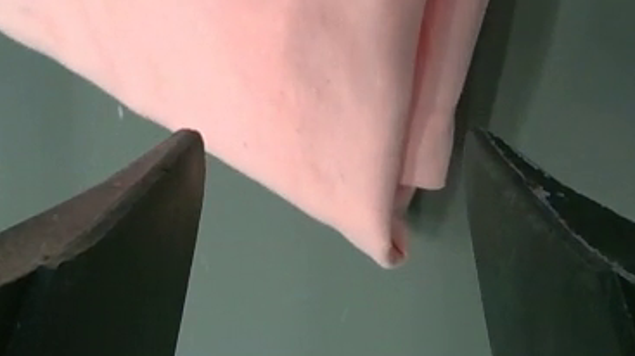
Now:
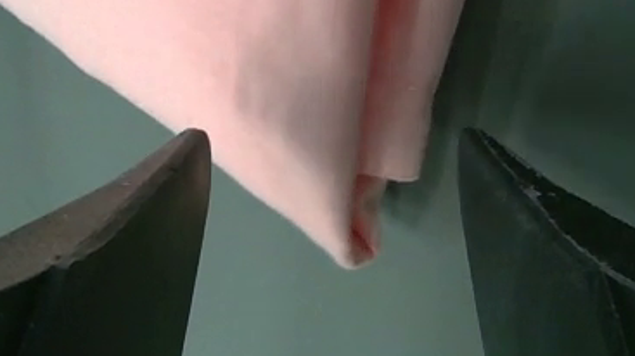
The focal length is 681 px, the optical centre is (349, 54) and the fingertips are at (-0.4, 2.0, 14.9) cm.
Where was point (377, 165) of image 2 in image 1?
[411, 176]
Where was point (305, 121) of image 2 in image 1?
[355, 139]
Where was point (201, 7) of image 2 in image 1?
[263, 48]
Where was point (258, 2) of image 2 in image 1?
[317, 42]
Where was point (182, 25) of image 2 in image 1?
[244, 63]
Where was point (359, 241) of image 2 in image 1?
[394, 244]
